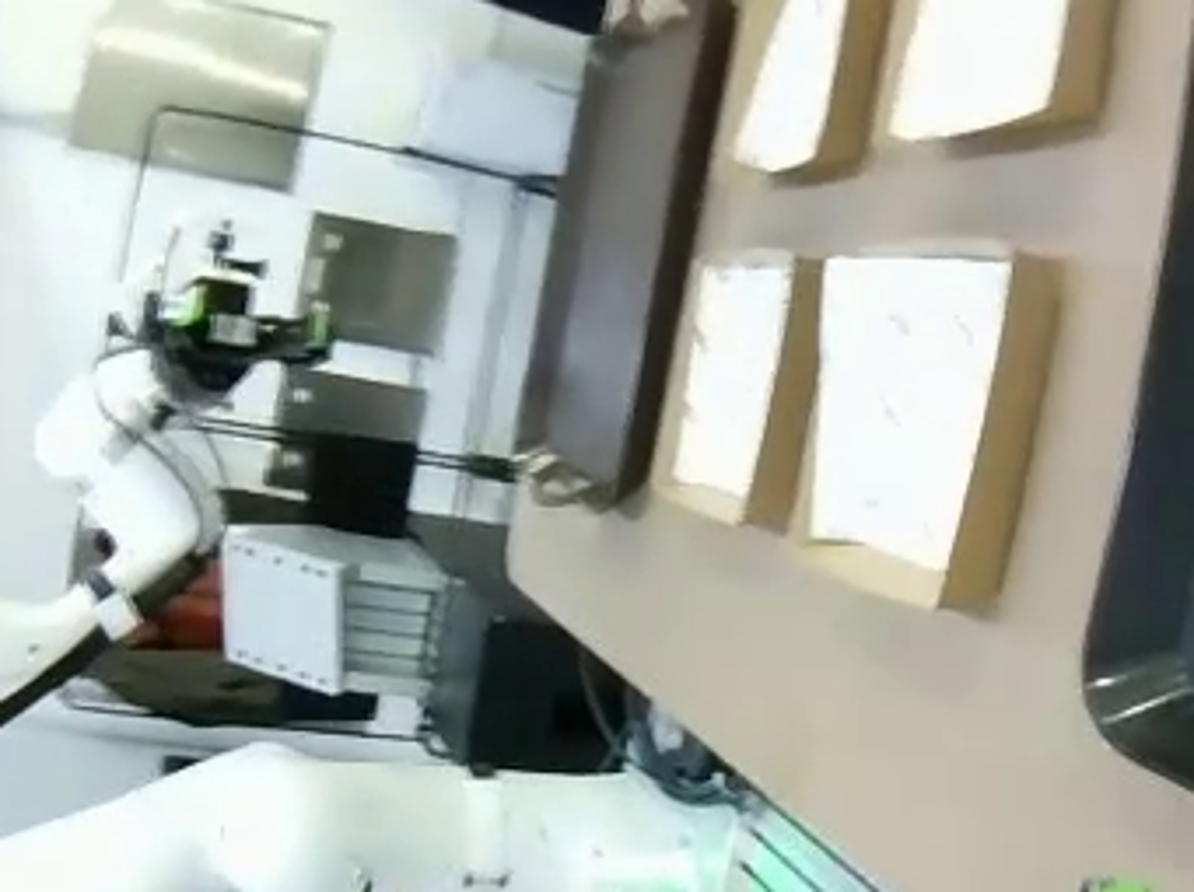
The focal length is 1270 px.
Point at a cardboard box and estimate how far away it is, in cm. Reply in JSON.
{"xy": [933, 327], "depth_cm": 52.0}
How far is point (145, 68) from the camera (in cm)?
373.5
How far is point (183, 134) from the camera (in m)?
3.85
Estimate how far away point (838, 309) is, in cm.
56.7
